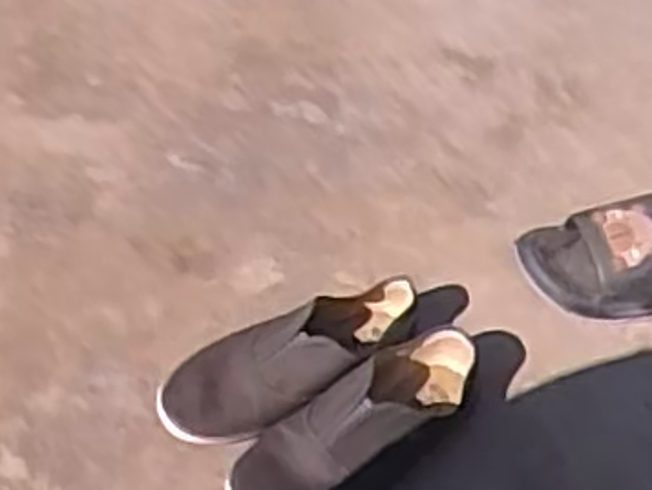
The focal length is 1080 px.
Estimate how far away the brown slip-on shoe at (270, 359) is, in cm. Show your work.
Edges: (162, 425), (416, 297)
True span across the view ≈ 27.8 cm
Span in the image = sqrt((416 - 162)^2 + (425 - 297)^2) = 284 px
Distance = focal length * true span / span in the image = 1080 * 27.8 / 284 = 105.7 cm
